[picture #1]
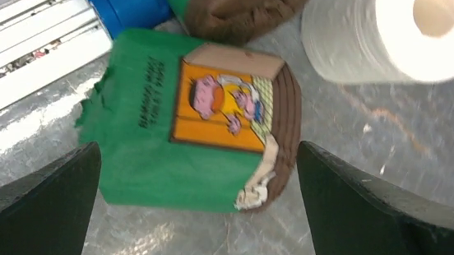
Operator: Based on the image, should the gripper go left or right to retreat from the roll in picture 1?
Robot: Left.
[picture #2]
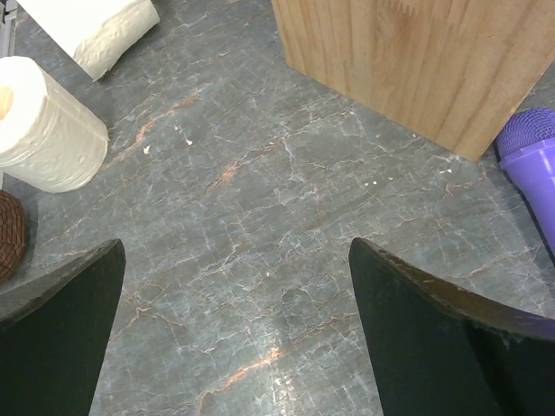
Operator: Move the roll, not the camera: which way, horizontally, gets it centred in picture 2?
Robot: Right.
